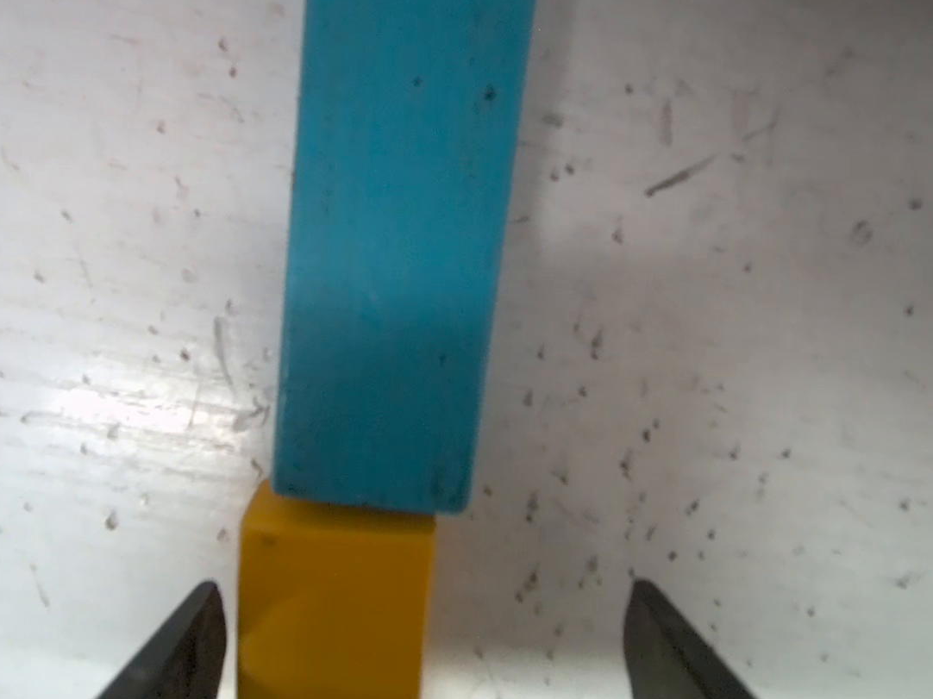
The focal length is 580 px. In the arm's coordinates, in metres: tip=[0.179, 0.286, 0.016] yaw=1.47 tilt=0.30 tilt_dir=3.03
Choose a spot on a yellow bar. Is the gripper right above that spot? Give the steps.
Yellow bar: pixel (334, 666)
Spot straight below the gripper: (431, 612)
Gap right in the picture ≈ -0.015 m
Gap up in the picture ≈ -0.003 m
Picture right, in the arm's axes = (cos(yaw), sin(yaw)) = (cos(1.47), sin(1.47)) = (0.101, 0.995)
Picture up, in the arm's axes = (-sin(yaw), cos(yaw)) = (-0.995, 0.101)
Move = gap right × picture right + gap up × picture up = -0.015 × (0.101, 0.995) + (-0.003) × (-0.995, 0.101) = (0.001, -0.015) m
New position = tip + move = (0.179, 0.286) + (0.001, -0.015) = (0.180, 0.271) m
Length of the move = √(0.001² + (-0.015)²) = 0.015 m
Lined up (within 0.02 m)? 0.015 < 0.02, so yes
